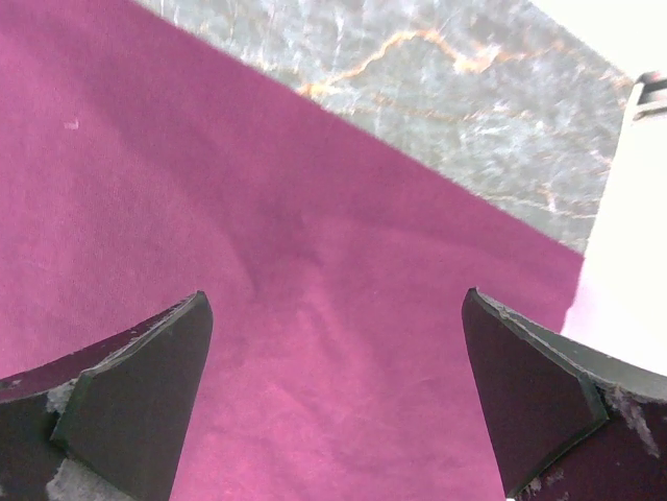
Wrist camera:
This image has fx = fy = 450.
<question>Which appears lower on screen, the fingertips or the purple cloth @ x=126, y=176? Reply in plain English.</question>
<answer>In the image, the fingertips appear lower than the purple cloth @ x=126, y=176.</answer>
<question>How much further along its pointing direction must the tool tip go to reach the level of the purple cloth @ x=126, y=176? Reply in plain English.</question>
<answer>3.1 inches ahead.</answer>
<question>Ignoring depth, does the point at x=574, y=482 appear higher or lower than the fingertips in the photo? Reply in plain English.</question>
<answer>In the photo, the point at x=574, y=482 appears lower than the fingertips.</answer>
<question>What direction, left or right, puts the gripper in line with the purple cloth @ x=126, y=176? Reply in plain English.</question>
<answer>Left, as far as I can tell.</answer>
